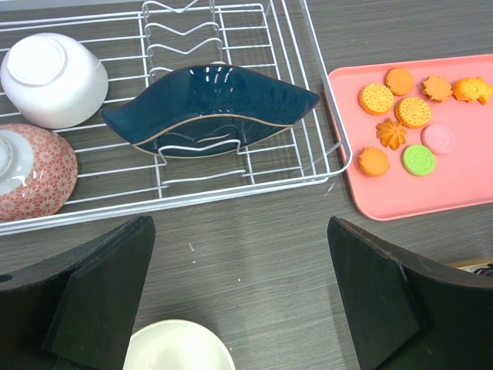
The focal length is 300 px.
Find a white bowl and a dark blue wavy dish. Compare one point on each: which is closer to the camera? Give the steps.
White bowl: at (54, 79), depth ≈ 30.9 cm
Dark blue wavy dish: at (199, 107), depth ≈ 25.3 cm
Depths: 25.3 < 30.9
Closer: dark blue wavy dish
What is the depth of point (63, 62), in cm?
31.2
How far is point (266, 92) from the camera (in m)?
0.266
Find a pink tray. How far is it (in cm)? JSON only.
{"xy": [461, 179], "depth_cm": 40.6}
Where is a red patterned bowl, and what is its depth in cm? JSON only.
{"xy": [38, 162], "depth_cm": 29.7}
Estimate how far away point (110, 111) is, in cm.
26.9
